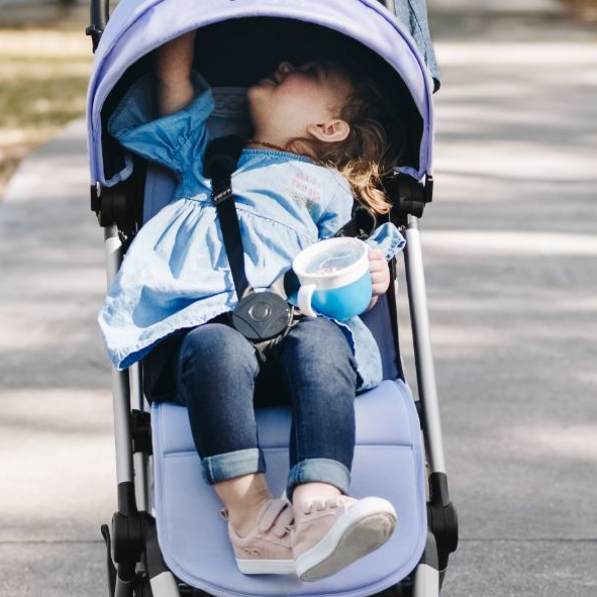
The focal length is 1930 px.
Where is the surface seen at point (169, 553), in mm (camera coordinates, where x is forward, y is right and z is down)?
(3317, -221, 433)

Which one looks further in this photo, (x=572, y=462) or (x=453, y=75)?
(x=453, y=75)

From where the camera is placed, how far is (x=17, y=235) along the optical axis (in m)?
8.55

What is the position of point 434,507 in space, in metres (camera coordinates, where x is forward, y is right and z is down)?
(3.57, 0.25, 0.38)

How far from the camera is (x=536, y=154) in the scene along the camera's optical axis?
1060 centimetres

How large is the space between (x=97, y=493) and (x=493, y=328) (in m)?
2.14

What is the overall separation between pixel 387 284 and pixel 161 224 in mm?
448

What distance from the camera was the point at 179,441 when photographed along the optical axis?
3.43 m

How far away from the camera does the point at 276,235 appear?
11.8ft

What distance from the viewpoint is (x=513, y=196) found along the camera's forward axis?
943 centimetres

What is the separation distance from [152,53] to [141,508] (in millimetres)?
941

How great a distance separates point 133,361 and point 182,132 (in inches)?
18.7

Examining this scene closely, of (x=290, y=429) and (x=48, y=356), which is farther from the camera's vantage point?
(x=48, y=356)

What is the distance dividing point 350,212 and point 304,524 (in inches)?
29.2

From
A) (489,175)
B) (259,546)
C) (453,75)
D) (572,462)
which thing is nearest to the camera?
(259,546)

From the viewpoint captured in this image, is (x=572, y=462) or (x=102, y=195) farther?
(x=572, y=462)

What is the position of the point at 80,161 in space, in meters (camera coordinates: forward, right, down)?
(10.47, -1.19, -0.75)

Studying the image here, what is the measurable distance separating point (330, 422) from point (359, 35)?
703 millimetres

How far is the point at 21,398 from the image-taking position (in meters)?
6.10

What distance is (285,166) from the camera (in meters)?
3.66

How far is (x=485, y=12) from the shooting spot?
60.0ft

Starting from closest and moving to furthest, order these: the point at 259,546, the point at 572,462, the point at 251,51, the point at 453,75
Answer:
the point at 259,546 → the point at 251,51 → the point at 572,462 → the point at 453,75

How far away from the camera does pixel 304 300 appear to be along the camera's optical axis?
3.47 metres
